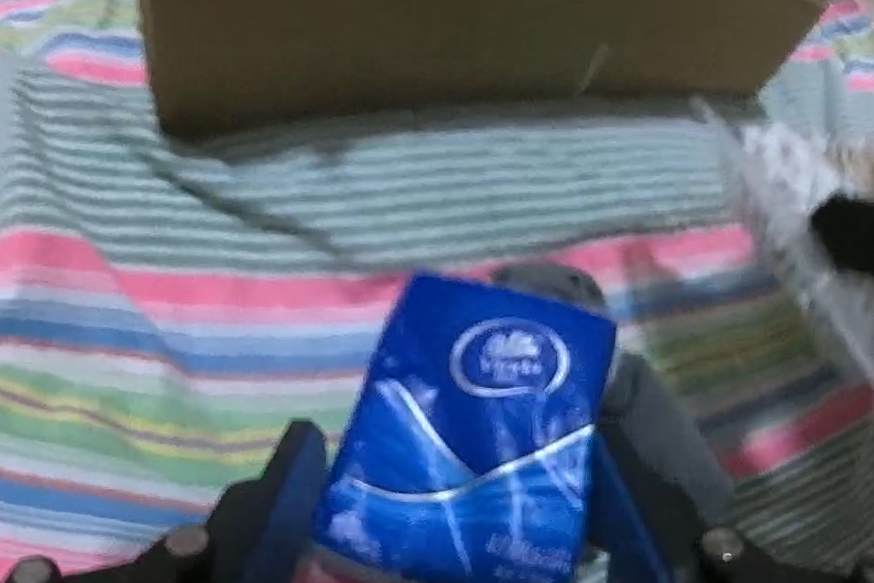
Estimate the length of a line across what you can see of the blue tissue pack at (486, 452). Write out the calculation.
Actual size ≈ 4.9 cm
Endpoints: (354, 408), (592, 488)
Size in the image = √((592 - 354)² + (488 - 408)²) = 251 px
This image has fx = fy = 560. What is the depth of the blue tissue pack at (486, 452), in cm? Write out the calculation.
Distance = focal length · actual size / size in the image = 560 · 4.9 / 251 = 10.9 cm
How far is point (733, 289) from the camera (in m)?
0.195
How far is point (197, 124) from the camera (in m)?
0.146
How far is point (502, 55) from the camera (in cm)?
16.1
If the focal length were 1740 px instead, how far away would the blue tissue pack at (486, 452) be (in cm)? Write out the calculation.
Distance = focal length · actual size / size in the image = 1740 · 4.9 / 251 = 34.0 cm
